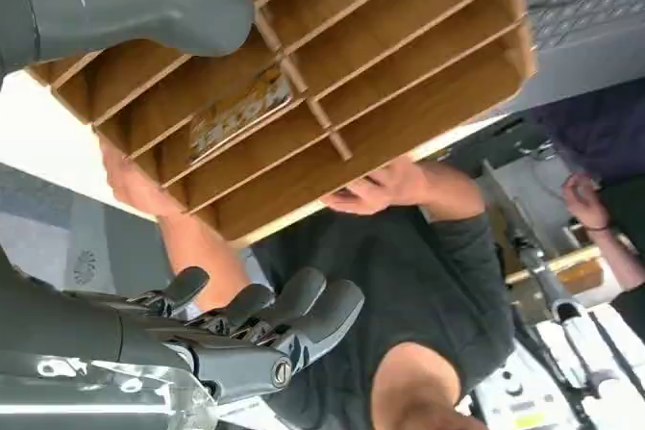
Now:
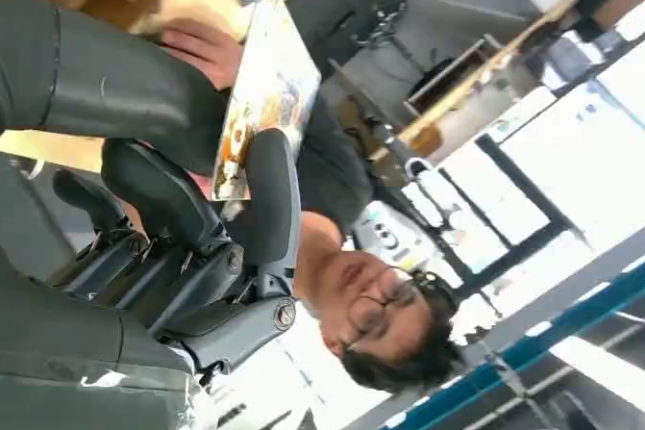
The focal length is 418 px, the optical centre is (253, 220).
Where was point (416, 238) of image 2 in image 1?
[547, 392]
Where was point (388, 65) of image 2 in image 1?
[551, 180]
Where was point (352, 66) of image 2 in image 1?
[507, 172]
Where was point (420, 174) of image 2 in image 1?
[569, 320]
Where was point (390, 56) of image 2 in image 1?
[556, 171]
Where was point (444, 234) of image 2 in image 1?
[586, 400]
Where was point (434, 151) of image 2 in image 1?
[590, 290]
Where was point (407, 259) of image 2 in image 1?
[528, 414]
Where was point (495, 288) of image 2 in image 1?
out of view
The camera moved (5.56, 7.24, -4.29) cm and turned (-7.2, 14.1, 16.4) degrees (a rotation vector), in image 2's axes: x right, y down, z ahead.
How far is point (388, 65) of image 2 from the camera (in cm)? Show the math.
In image 1: (551, 180)
Lens distortion: small
Without the rotation = (551, 180) rotated by (7.2, -14.1, -16.4) degrees = (397, 73)
Disparity in x = 397 − 388 = 9 px, too small to triangulate
Estimated depth ≈ 257.7 cm
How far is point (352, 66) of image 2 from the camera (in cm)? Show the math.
In image 1: (507, 172)
Lens distortion: small
Without the rotation = (507, 172) rotated by (7.2, -14.1, -16.4) degrees = (360, 75)
Disparity in y = 75 − 66 = 9 px, too small to triangulate
Estimated depth ≈ 263.6 cm
